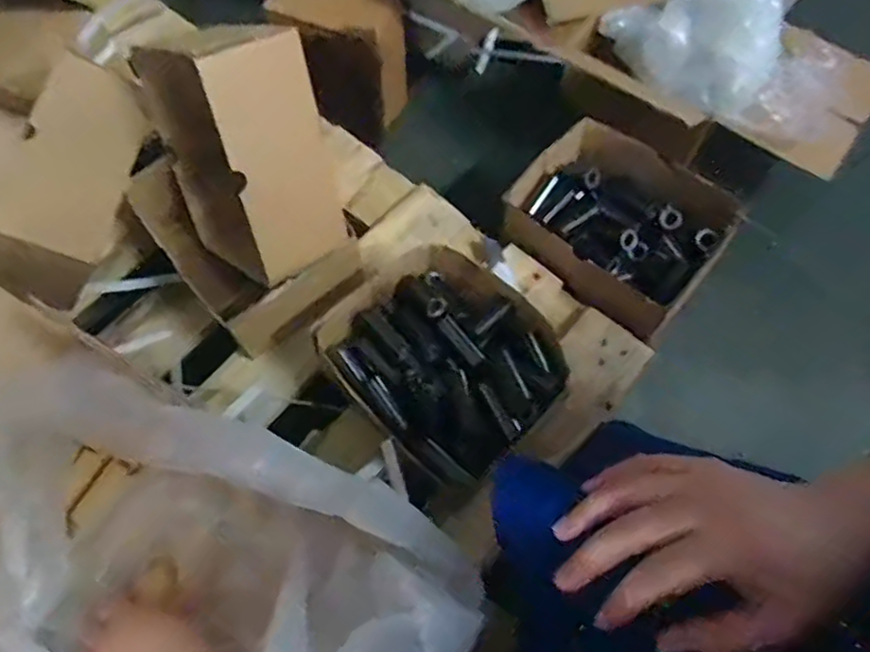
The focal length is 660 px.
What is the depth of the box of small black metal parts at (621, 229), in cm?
72.9
